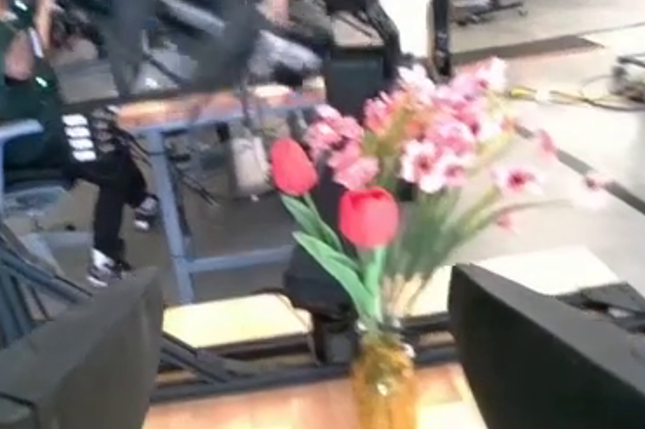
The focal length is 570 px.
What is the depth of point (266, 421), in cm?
65.0
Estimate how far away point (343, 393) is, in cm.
67.0
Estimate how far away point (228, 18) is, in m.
0.358
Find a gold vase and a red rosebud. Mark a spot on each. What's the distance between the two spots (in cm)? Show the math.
Gold vase: pixel (383, 377), depth ≈ 54.8 cm
Red rosebud: pixel (369, 205), depth ≈ 42.5 cm
Offset in the image plane ≈ 17.4 cm
Depth offset = 54.8 − 42.5 = 12.3 cm
Straight-line distance = √(offset in the image plane² + depth offset²) = √(17.4² + 12.3²) = 21.3 cm
